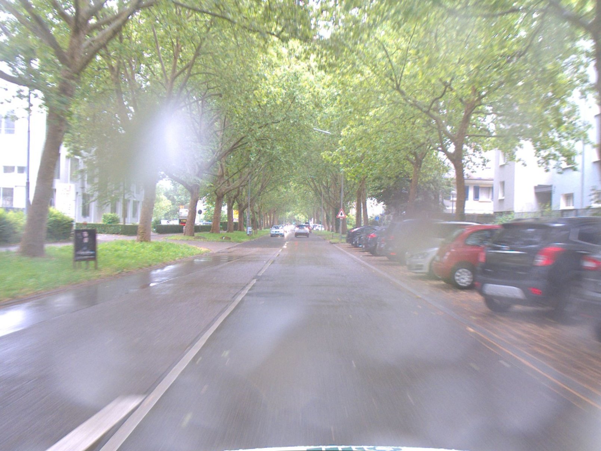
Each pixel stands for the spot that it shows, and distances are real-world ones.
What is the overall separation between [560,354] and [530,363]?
0.62 metres

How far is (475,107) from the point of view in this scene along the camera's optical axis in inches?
1162

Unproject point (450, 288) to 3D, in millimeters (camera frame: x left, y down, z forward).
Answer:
(-3831, 1520, 15319)

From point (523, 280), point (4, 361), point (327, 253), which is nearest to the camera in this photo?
point (4, 361)

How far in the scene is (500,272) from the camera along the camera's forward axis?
990 centimetres

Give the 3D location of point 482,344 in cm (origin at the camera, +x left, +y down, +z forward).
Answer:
(-245, 151, 806)

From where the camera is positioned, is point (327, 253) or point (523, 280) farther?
point (327, 253)

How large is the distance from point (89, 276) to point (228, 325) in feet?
29.0

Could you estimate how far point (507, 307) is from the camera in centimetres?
1061

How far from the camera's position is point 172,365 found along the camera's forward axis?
274 inches

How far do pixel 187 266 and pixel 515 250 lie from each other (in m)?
16.9

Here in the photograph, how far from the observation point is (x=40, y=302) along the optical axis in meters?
13.1

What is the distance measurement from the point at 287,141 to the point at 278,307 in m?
36.6

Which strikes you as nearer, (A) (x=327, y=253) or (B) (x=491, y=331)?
(B) (x=491, y=331)

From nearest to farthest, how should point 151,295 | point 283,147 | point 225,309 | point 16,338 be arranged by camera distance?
point 16,338 < point 225,309 < point 151,295 < point 283,147

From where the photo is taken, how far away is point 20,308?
12.5 m

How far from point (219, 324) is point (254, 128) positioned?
35.2m

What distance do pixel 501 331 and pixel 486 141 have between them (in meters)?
31.2

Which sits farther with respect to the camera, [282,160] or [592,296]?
[282,160]

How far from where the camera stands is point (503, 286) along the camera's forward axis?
991 cm

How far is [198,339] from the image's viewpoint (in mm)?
8498

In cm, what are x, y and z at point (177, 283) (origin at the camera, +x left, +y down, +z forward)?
(339, 152, 1683)

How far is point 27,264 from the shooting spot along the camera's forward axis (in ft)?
63.3
